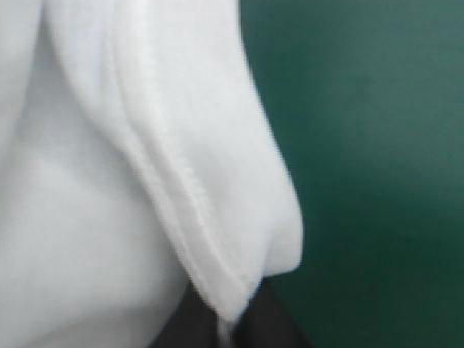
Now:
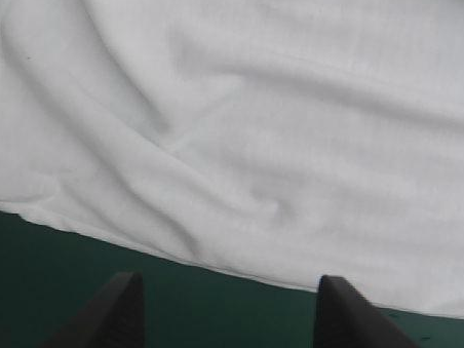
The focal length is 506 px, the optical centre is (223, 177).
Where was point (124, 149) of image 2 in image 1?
out of view
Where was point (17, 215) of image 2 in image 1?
out of view
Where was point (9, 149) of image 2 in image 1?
out of view
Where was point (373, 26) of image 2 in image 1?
out of view
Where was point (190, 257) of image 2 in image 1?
out of view
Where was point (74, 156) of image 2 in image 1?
out of view
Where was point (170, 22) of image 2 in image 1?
out of view
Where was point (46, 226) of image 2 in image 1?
out of view
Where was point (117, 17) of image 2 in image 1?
out of view
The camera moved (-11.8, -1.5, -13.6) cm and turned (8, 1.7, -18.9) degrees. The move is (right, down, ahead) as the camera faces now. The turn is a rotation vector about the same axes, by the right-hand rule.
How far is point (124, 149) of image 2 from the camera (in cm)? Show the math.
In image 1: out of view, so can't triangulate
Depth by eye ≈ 25.4 cm
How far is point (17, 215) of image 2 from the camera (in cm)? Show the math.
In image 1: out of view, so can't triangulate
Depth by eye ≈ 26.5 cm
